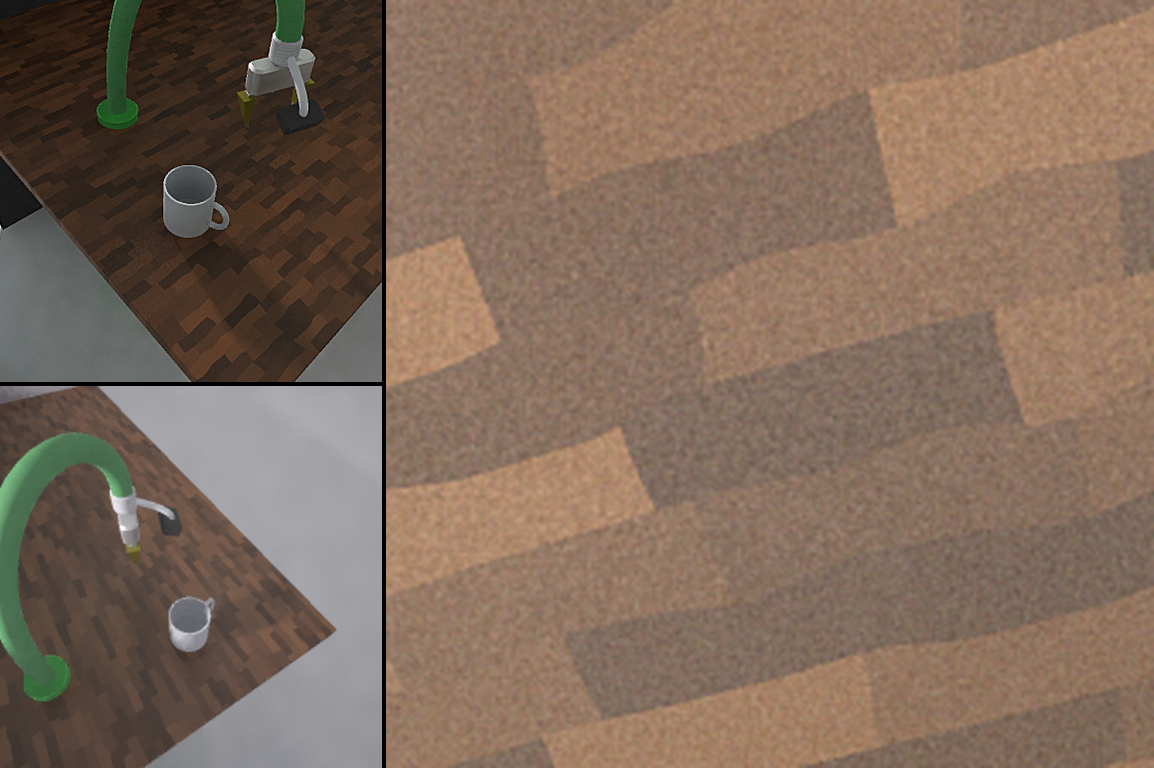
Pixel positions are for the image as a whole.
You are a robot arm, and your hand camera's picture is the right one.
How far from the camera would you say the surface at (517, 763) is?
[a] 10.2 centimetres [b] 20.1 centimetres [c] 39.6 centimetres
b
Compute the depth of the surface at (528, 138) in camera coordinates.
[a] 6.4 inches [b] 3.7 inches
a
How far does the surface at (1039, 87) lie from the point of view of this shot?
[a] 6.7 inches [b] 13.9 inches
a
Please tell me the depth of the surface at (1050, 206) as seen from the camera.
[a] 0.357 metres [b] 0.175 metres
b
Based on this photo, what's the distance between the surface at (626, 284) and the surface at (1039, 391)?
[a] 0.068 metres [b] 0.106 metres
a
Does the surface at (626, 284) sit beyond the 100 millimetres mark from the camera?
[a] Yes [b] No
a
